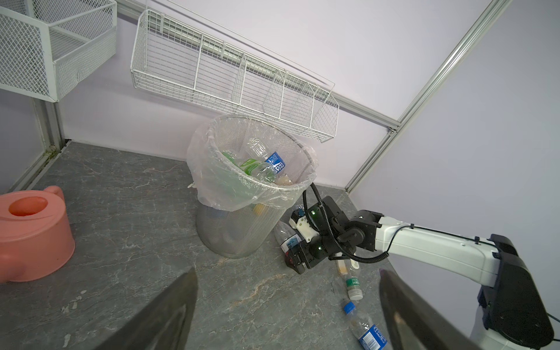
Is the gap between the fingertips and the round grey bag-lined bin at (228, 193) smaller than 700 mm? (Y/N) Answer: Y
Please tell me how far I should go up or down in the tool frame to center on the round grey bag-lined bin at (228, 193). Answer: 110 mm down
